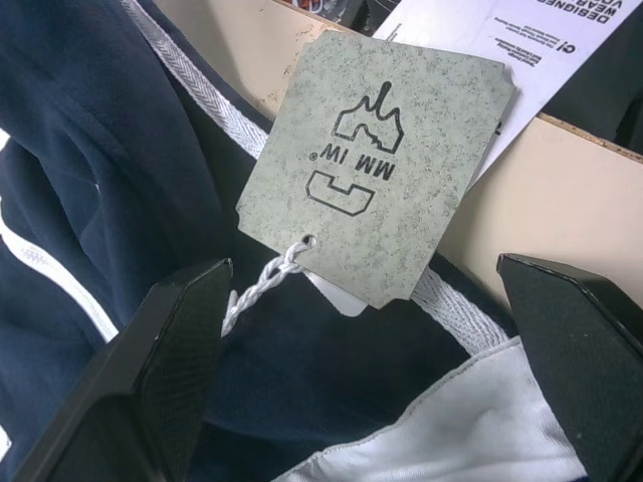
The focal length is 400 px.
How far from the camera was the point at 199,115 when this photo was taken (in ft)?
0.478

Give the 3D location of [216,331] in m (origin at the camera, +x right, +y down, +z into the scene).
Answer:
(-0.024, 0.020, 0.089)

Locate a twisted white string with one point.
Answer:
[262,283]

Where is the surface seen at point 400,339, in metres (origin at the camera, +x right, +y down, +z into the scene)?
(0.022, 0.027, 0.111)

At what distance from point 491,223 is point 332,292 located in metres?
0.048

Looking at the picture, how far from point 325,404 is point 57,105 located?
0.411 ft

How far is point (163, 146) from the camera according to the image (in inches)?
5.03

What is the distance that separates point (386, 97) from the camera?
0.112m

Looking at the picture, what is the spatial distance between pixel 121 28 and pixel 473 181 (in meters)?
0.124

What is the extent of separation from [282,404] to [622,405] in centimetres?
8.6

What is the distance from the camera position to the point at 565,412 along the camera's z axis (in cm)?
7.9

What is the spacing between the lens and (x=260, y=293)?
0.401ft

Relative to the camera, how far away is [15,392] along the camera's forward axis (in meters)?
0.168

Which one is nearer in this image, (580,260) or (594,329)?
(594,329)

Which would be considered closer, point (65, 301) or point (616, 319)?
point (616, 319)

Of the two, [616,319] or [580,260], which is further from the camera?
[580,260]

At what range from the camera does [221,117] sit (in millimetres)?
142

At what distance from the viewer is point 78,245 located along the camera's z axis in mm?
149
